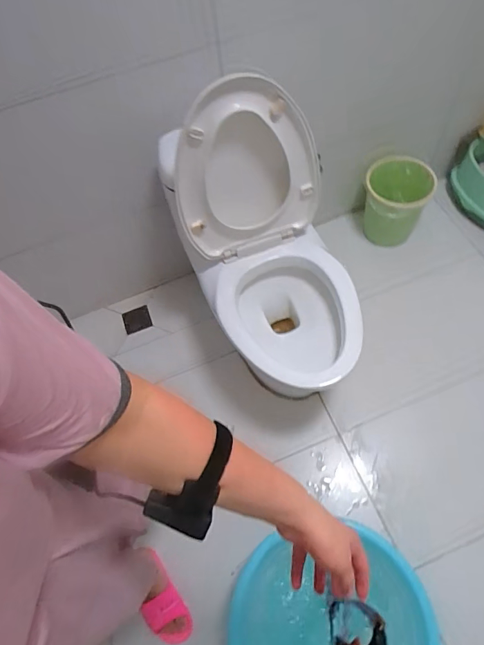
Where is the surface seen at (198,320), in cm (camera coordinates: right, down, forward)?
(-14.9, -1.0, 147.9)

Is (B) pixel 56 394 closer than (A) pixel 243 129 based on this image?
Yes

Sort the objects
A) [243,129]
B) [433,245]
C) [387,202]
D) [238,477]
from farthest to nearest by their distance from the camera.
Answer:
[433,245] → [387,202] → [243,129] → [238,477]

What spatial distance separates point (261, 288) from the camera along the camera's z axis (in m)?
1.24

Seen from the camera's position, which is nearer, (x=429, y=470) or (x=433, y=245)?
(x=429, y=470)

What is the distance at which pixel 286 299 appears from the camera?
1263mm

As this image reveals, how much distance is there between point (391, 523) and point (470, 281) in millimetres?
857

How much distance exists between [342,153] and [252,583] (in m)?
1.38

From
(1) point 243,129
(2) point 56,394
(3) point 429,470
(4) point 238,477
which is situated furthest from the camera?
(3) point 429,470

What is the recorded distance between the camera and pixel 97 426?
313 millimetres

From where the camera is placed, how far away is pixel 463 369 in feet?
4.26

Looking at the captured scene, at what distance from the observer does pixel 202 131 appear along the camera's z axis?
0.85 metres

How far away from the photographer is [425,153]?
1445 mm

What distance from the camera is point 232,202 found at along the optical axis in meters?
1.01

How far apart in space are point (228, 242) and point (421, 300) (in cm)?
76.0

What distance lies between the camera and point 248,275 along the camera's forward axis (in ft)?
3.91

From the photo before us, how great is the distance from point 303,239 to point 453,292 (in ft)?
2.05

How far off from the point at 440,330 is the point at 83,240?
1.20 meters

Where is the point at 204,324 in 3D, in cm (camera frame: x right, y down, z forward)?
(-12.9, 0.5, 147.7)

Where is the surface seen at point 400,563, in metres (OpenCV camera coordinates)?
(0.370, 0.555, 0.940)

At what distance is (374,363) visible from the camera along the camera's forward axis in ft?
4.54

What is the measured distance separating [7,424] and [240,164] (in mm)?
817

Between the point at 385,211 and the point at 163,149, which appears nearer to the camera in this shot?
the point at 163,149
